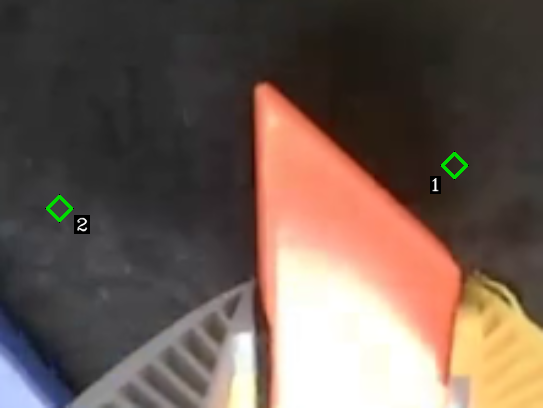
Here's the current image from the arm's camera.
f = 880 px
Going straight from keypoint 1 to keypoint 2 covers 5.5 cm.
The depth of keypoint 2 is 12.1 cm.
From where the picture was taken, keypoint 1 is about 12.4 cm away.
